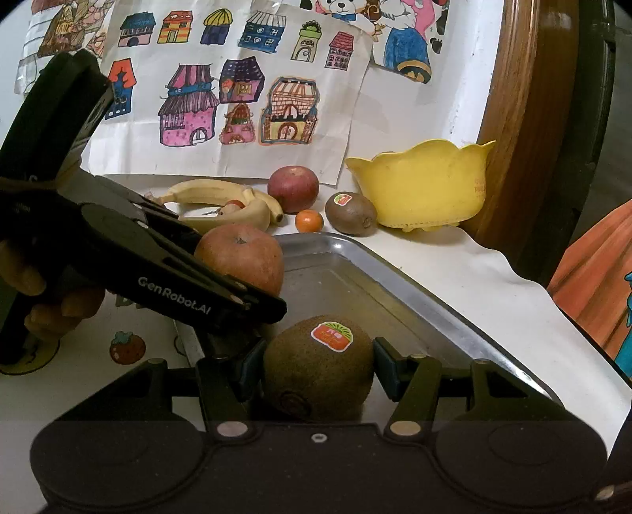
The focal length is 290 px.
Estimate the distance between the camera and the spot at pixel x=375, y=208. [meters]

0.357 metres

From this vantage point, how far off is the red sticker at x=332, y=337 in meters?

0.126 metres

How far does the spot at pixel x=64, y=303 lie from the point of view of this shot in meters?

0.094 metres

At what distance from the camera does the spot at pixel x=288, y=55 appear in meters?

0.320 metres

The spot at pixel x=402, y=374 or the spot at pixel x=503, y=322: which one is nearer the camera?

the spot at pixel x=402, y=374

